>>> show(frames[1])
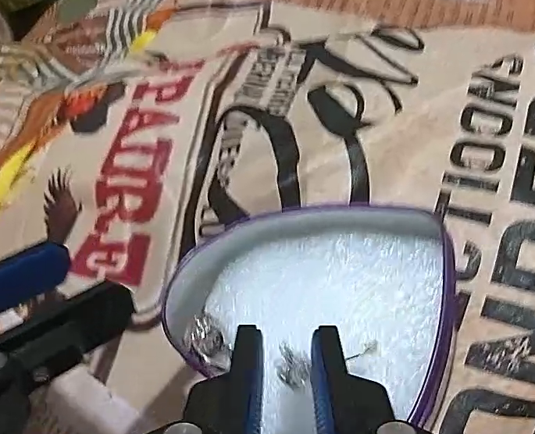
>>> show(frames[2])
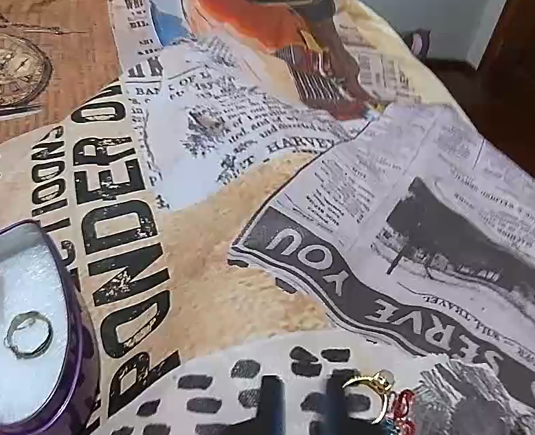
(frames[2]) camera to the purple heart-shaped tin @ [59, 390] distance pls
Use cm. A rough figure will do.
13 centimetres.
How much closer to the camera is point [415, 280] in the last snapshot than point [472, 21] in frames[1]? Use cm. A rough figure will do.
13 centimetres.
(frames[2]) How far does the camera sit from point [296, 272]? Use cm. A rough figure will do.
18 centimetres.
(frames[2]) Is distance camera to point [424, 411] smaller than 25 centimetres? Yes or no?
Yes.
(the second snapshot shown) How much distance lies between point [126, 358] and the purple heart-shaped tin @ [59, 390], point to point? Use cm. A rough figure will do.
4 centimetres.
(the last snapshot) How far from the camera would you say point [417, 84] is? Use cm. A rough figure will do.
51 centimetres.
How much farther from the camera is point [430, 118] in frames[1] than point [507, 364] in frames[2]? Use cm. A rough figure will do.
4 centimetres.
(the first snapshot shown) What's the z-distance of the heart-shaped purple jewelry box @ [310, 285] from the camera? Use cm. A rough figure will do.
16 centimetres.
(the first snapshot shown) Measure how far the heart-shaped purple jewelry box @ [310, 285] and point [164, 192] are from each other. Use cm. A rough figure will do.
10 centimetres.
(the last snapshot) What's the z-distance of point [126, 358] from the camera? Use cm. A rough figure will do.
17 centimetres.
